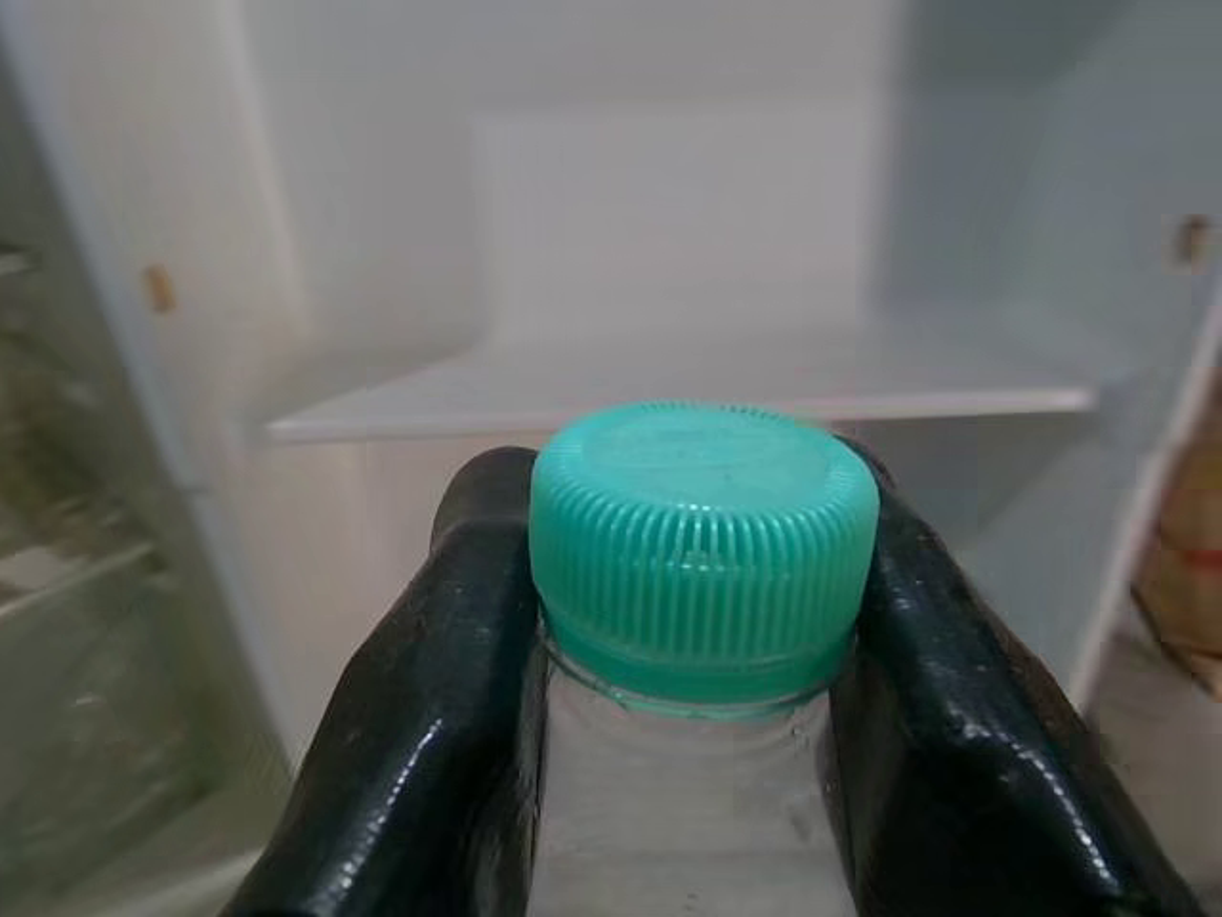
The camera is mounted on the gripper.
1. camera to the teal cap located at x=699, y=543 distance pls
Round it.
6 centimetres
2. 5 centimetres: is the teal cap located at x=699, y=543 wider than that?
nope
